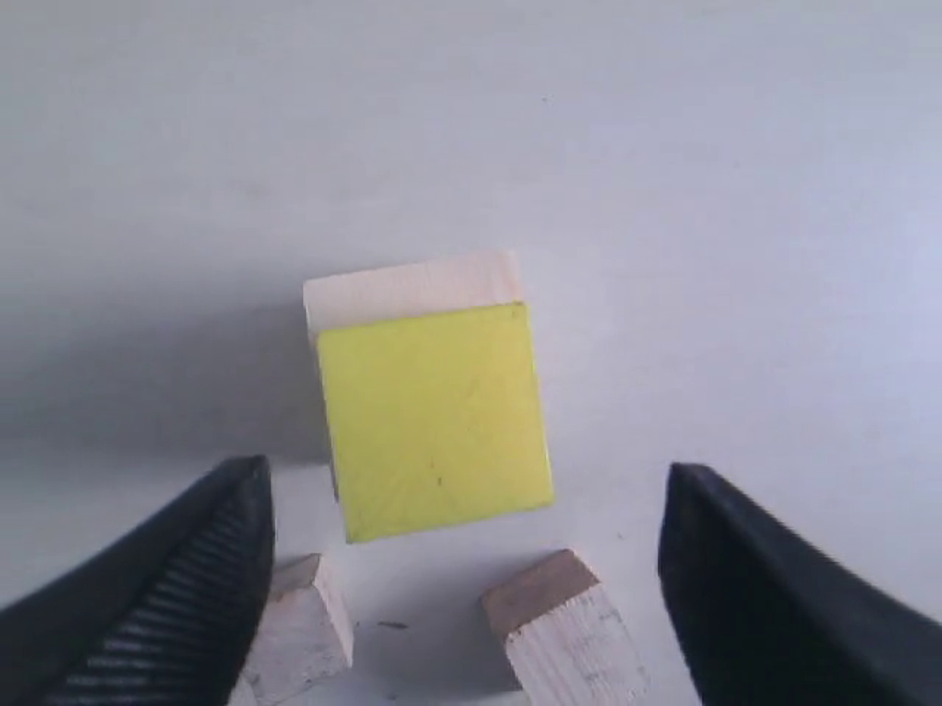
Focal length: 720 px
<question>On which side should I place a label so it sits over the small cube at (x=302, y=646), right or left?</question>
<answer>left</answer>
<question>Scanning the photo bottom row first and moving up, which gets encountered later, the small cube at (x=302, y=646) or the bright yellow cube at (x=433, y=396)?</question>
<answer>the bright yellow cube</answer>
